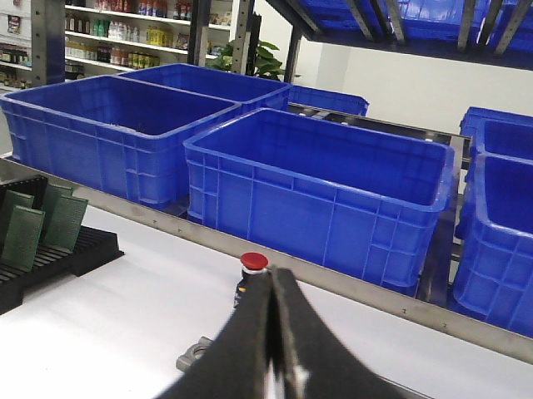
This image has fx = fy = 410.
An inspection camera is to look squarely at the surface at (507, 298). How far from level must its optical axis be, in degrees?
9

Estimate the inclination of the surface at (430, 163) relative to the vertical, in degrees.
2

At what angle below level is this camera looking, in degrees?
19

